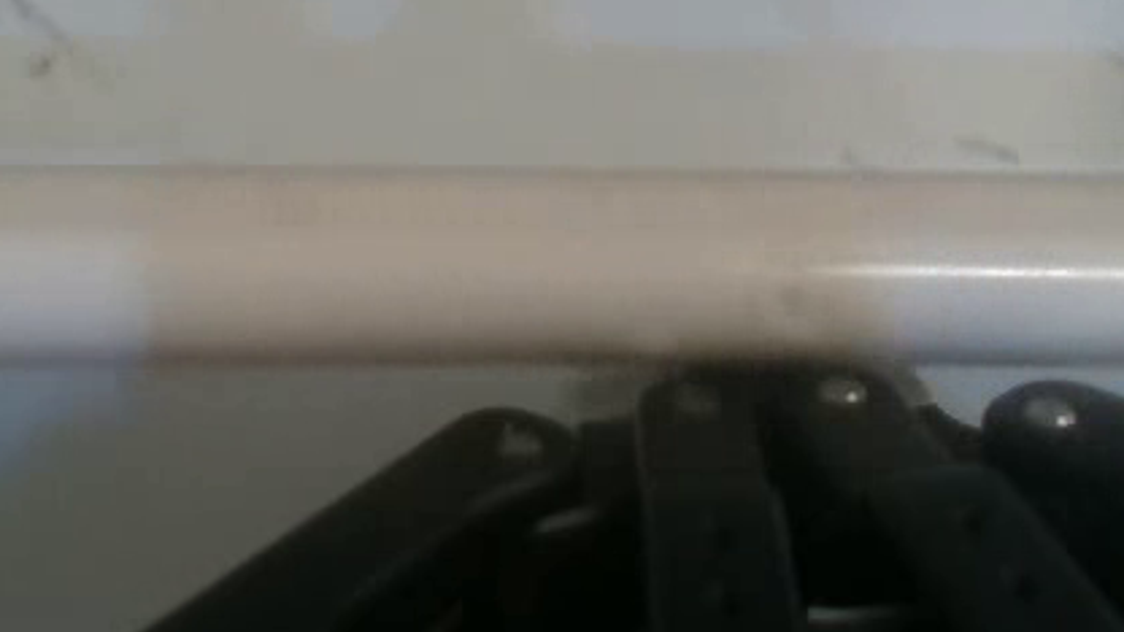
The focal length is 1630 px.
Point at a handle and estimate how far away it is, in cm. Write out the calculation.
Position in the image: (420, 255)
Edge pixels: (418, 176), (418, 357)
Size in the image = 357 - 176 = 181 px
Actual size ≈ 1.8 cm
Distance from the camera = focal length × actual size / size in the image = 1630 × 1.8 / 181 = 16.2 cm
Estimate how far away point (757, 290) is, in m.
0.161
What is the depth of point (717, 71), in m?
0.312
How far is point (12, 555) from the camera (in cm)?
26.0
